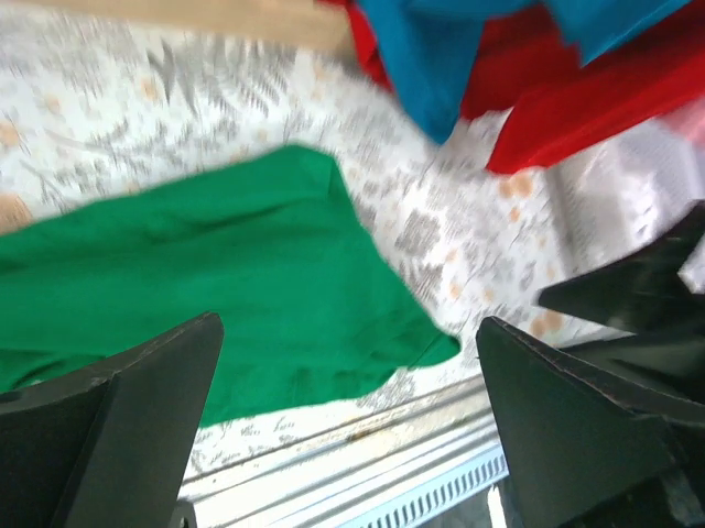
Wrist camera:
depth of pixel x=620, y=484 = 2.8 in.
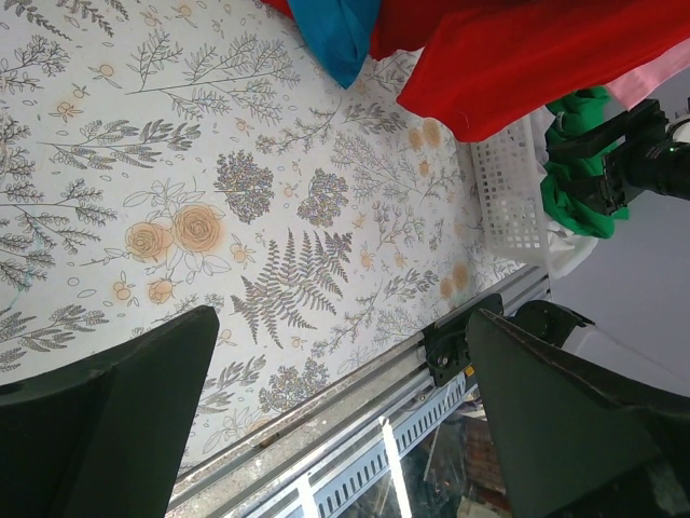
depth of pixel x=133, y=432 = 3.7 in.
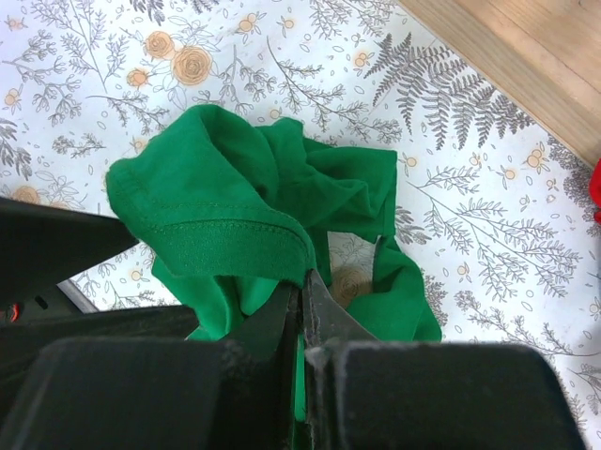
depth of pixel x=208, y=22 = 14.1 in.
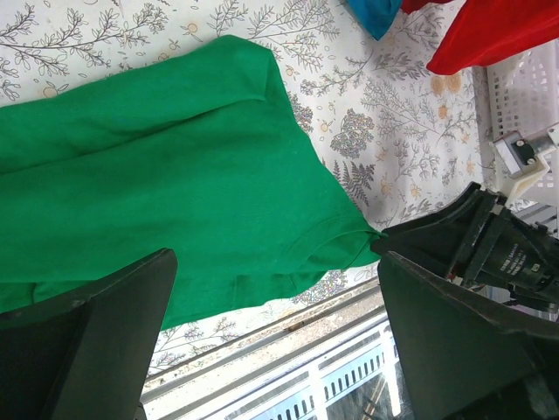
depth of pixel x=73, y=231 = 9.6 in.
